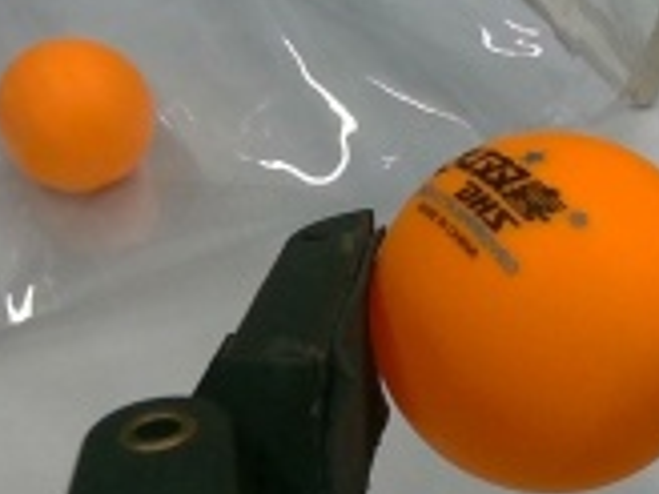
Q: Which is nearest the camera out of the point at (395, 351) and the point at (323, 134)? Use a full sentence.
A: Between the point at (395, 351) and the point at (323, 134), the one closer to the camera is the point at (395, 351).
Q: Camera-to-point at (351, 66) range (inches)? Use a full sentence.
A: The distance from the camera to the point at (351, 66) comes out to 11.6 inches.
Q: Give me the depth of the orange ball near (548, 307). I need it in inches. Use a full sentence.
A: The image puts the orange ball near (548, 307) at a depth of 2.7 inches.
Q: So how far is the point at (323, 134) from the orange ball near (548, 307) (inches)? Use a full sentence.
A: The segment joining the point at (323, 134) and the orange ball near (548, 307) has a length of 8.4 inches.
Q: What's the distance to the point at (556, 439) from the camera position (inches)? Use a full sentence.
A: The depth of the point at (556, 439) is 2.8 inches.
